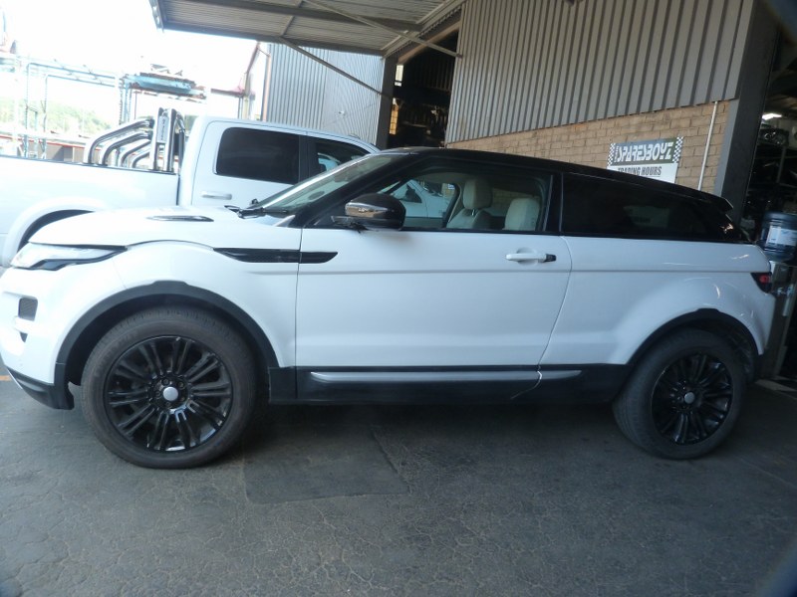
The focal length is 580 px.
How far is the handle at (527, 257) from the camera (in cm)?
275.3
